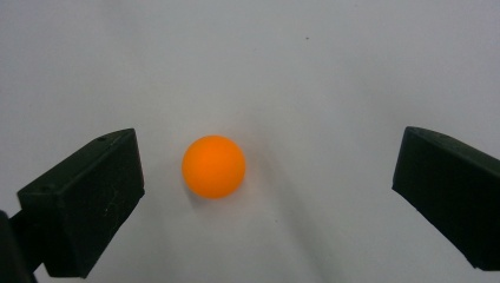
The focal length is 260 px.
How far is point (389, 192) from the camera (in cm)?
17.8
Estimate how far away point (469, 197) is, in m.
0.066
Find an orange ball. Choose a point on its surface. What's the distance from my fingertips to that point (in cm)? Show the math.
Where the fingertips would meet: at (269, 156), depth ≈ 11.2 cm
Orange ball: at (214, 157), depth ≈ 15.0 cm
Forward = object depth - fingertip depth = 15.0 - 11.2 = 3.8 cm
Right of the fingertips ≈ -3.0 cm
Down from the fingertips ≈ 0.3 cm
Distance = √(forward² + right² + down²) = √(3.8² + (-3.0)² + 0.3²) = 4.9 cm
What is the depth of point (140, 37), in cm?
22.0
